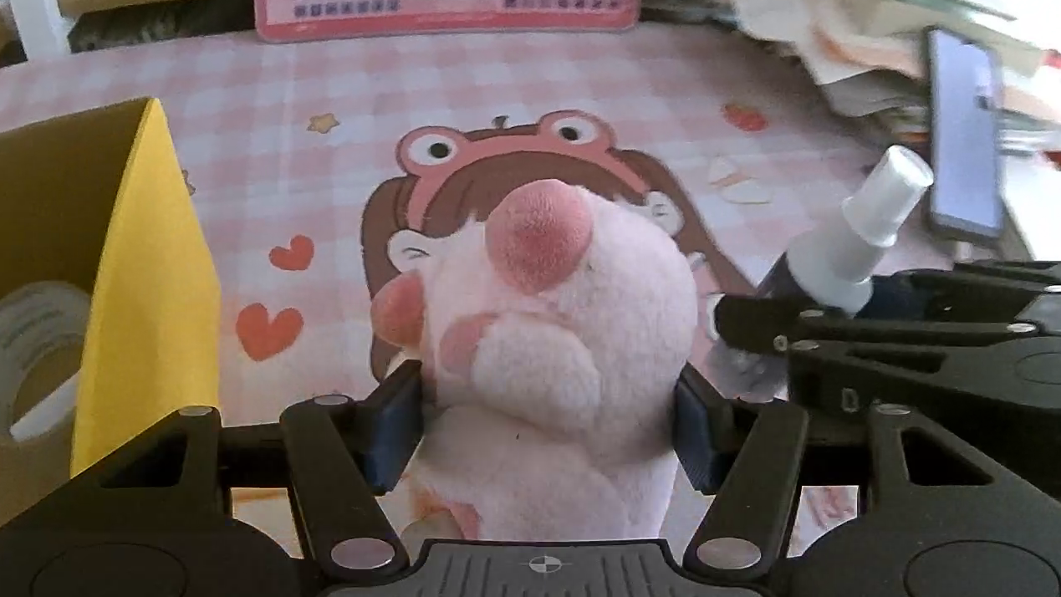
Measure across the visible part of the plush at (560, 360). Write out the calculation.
Actual span ≈ 5.4 cm
Endpoints: (420, 360), (687, 360)
Apparent span = 687 − 420 = 267 px
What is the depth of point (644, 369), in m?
0.116
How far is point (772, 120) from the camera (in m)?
0.460
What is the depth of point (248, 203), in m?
0.325
